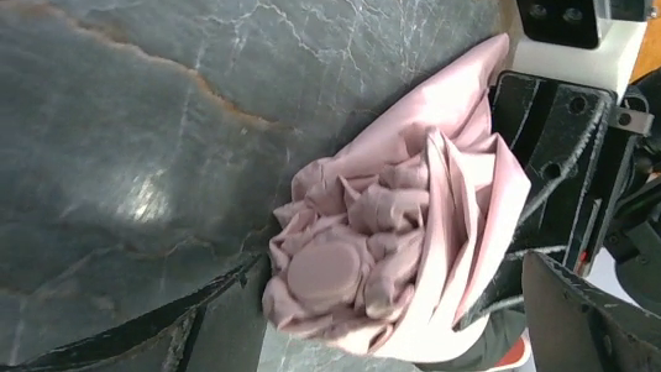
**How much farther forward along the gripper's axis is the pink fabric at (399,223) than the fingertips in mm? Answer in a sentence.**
The axial distance from the jaws to the pink fabric is 8 mm.

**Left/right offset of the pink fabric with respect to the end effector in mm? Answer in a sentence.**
With respect to the gripper tips, the lateral displacement of the pink fabric is 1 mm to the right.

